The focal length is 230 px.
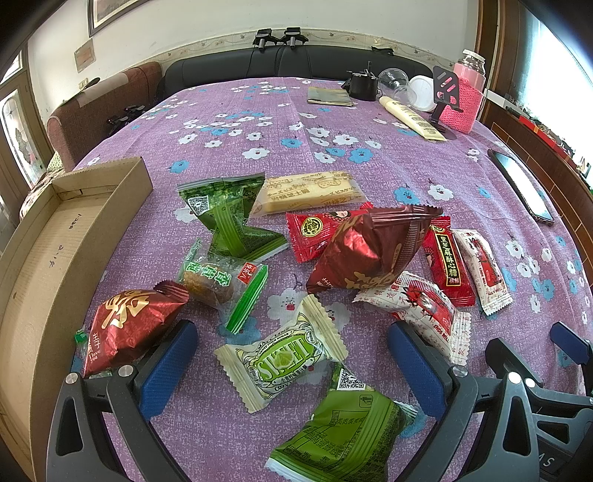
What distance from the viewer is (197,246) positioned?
5.55 inches

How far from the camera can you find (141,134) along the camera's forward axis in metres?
0.277

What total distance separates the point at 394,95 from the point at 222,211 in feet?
1.480

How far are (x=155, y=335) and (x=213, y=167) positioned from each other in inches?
6.74

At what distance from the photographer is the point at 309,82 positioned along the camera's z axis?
42.5 cm

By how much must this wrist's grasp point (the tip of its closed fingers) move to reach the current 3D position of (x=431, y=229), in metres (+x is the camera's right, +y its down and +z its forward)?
(0.094, -0.052, 0.002)

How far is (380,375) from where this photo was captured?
0.315 feet

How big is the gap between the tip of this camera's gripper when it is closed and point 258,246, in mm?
45

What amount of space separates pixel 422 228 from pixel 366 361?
6.9 cm

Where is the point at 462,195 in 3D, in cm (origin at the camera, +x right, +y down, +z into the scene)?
(17.5, -6.2, 18.1)

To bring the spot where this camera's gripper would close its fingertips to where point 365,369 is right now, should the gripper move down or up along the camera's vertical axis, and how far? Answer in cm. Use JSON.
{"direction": "down", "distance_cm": 2.1}

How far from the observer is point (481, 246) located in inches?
5.12

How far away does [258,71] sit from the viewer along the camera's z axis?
3.266 feet

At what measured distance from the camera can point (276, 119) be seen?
0.880ft

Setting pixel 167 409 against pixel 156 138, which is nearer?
pixel 167 409

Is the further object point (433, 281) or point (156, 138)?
point (156, 138)

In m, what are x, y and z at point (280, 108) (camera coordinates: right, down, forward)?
(-0.020, -0.229, 0.302)

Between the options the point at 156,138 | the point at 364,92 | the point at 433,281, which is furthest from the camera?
the point at 364,92

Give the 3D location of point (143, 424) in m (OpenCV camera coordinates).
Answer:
(-0.042, 0.048, 0.040)

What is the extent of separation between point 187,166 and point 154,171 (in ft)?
0.142

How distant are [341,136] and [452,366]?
25.1 cm

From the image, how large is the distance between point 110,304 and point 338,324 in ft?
0.375

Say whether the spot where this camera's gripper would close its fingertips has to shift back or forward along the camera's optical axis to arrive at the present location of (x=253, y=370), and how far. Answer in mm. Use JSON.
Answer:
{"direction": "back", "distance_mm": 38}

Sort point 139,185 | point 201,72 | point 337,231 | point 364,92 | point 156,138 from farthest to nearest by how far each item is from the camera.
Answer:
point 201,72 > point 364,92 > point 156,138 > point 139,185 > point 337,231

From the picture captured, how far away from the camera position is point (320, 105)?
0.321 m

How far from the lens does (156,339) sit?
8.2cm
